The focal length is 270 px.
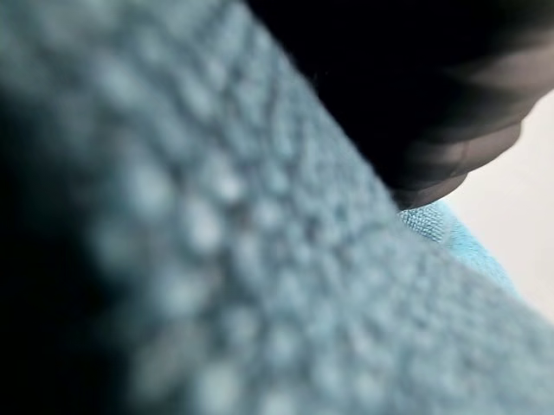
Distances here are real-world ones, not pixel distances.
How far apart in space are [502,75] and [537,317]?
0.179ft

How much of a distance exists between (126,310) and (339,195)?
0.150ft

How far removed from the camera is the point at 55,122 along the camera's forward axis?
4.1 centimetres

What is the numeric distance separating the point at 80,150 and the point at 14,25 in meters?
0.022

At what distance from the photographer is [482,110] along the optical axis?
0.226 ft

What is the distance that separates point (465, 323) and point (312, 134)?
4.8cm

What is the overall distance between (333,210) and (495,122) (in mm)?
55

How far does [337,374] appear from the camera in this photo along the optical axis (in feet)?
0.148

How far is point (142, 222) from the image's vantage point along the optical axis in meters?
0.042

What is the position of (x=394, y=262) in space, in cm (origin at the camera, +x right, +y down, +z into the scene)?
(2.5, 0.9, 6.2)

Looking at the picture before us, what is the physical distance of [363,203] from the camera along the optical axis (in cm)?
6.4

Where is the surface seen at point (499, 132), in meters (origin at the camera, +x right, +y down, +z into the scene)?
(0.063, -0.026, 0.079)

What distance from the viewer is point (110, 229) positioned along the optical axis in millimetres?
41

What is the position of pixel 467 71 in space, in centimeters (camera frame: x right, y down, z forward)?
(4.2, -3.4, 6.1)

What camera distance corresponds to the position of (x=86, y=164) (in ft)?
0.136

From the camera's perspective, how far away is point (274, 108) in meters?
0.057

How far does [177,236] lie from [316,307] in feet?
0.090

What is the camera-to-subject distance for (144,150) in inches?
1.72
